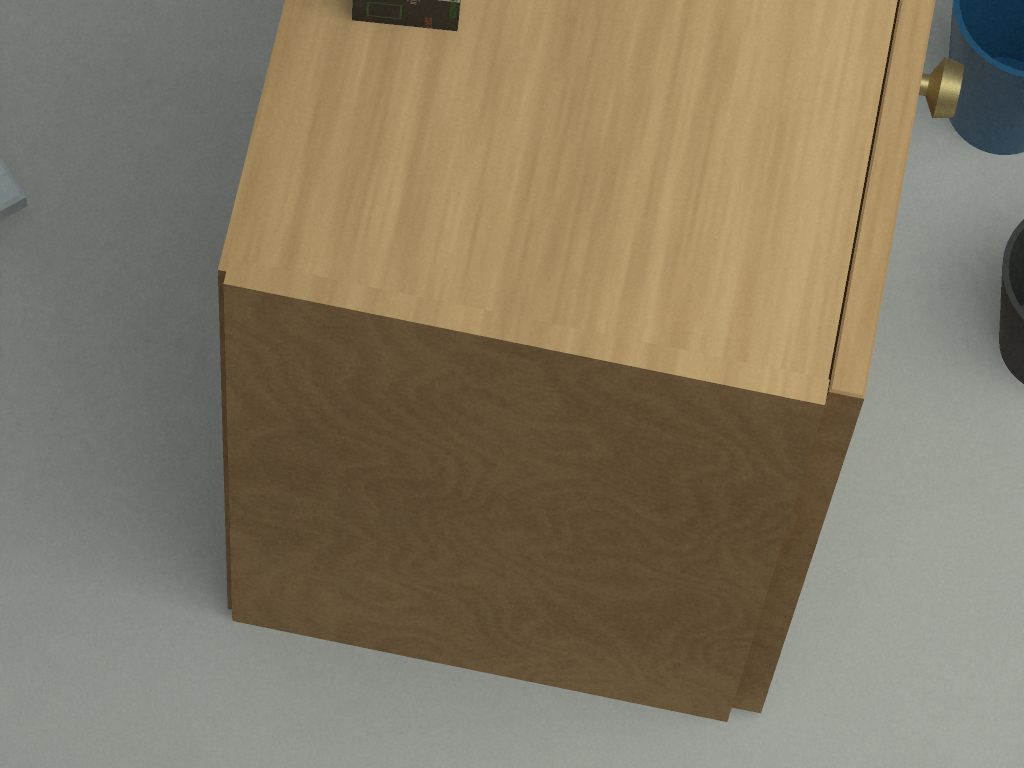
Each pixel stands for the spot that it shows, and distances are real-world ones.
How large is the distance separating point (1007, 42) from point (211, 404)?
1.431ft

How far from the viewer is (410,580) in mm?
1872

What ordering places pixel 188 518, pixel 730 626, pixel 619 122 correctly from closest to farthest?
1. pixel 619 122
2. pixel 730 626
3. pixel 188 518

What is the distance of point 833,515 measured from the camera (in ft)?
6.57

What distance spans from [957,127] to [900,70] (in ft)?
1.36

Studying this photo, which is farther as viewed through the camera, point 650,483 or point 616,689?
point 616,689

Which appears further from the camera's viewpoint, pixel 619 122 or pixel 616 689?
pixel 616 689

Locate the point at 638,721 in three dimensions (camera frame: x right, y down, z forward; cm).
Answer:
(5.9, 15.7, 195.7)

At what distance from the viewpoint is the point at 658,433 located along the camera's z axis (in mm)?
1669

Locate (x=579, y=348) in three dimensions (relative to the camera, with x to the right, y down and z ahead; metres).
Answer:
(0.026, -0.014, 1.617)

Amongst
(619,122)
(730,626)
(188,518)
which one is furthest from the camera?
(188,518)

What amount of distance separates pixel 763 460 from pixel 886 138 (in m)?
0.14

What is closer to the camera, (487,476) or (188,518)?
(487,476)

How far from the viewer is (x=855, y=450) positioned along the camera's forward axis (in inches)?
79.42

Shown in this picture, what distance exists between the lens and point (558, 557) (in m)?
1.81

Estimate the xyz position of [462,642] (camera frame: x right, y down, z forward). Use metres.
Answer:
(-0.023, 0.119, 1.932)

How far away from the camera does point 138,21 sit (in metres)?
2.09

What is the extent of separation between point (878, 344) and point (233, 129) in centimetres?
33.3

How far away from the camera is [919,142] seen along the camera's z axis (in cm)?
208.4

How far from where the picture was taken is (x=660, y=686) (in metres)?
1.93

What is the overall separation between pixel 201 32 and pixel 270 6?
3.7 cm

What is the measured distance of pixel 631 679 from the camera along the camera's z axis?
1.93 metres

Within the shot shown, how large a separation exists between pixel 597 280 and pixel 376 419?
133 millimetres
